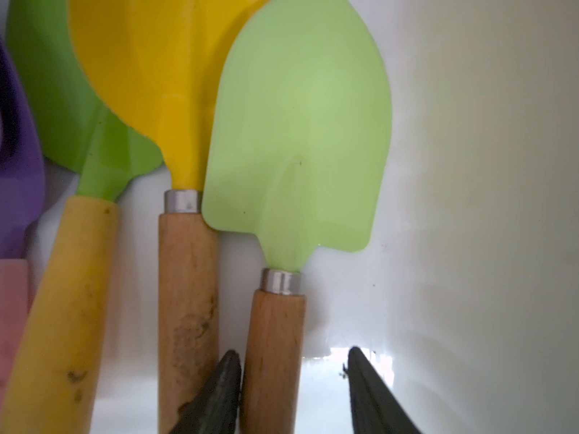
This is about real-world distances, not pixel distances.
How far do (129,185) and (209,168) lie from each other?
46 millimetres

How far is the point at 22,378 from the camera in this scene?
7.8 centimetres

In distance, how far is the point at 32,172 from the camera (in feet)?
0.307

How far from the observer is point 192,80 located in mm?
90

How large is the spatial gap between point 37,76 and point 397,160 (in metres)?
0.147

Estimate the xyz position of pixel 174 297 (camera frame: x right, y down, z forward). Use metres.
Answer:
(-0.040, 0.027, 0.086)

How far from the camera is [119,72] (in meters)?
0.080

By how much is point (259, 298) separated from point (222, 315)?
0.041 m

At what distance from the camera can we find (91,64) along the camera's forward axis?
0.074 meters

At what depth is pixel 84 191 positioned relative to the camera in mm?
94

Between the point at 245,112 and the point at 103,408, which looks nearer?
the point at 245,112

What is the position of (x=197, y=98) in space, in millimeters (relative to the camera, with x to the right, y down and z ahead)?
(-34, -41, 91)

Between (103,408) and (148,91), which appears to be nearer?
(148,91)

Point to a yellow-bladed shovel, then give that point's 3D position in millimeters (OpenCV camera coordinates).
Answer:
[148,75], at (-48, -45, 85)

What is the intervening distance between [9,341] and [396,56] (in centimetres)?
18.5

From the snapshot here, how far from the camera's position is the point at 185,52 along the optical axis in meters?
0.088

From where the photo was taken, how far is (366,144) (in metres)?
0.095
